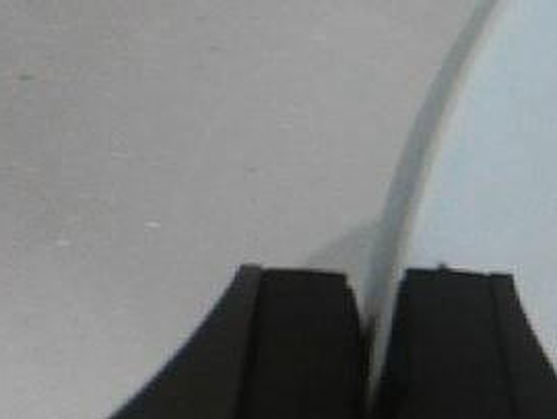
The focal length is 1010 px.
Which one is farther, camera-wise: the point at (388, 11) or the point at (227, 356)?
point at (388, 11)

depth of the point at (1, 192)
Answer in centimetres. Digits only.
22.9

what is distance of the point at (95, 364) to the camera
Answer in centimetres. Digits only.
23.9

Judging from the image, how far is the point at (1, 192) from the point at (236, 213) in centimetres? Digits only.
5.4

